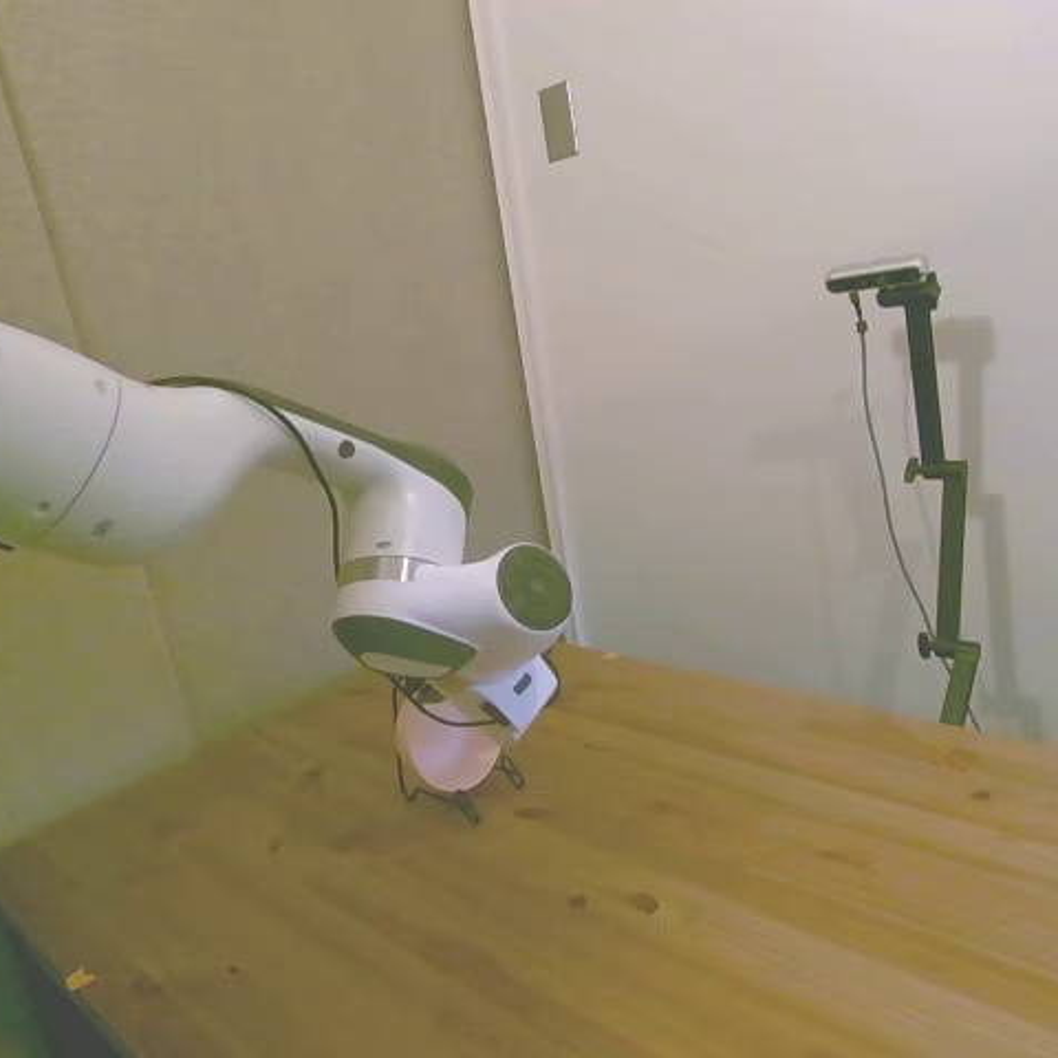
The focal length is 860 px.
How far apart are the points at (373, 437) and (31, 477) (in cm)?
25.5
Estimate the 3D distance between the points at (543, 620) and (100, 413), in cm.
31.9
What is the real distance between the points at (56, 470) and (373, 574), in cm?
23.6
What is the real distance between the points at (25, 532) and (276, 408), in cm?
17.6
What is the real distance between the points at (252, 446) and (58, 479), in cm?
12.5
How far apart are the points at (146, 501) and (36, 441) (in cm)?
6.1
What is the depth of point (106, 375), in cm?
47.5
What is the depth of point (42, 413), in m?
0.435
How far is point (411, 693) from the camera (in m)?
0.908
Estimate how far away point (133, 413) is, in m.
0.475
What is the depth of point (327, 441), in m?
0.621
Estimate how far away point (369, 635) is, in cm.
63.2
